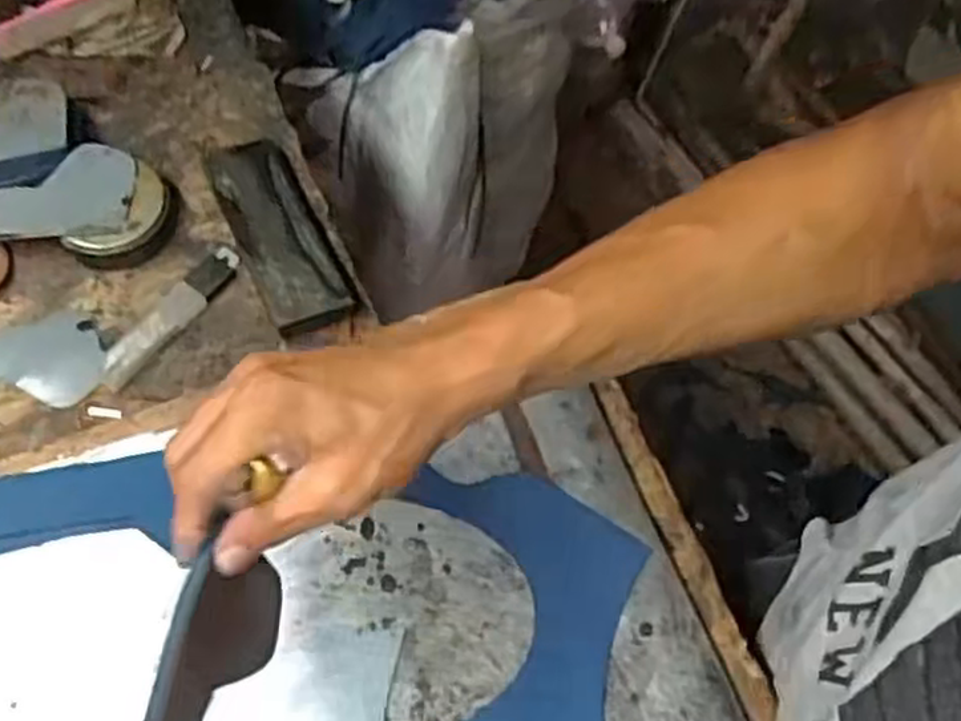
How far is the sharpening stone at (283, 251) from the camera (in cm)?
61.8
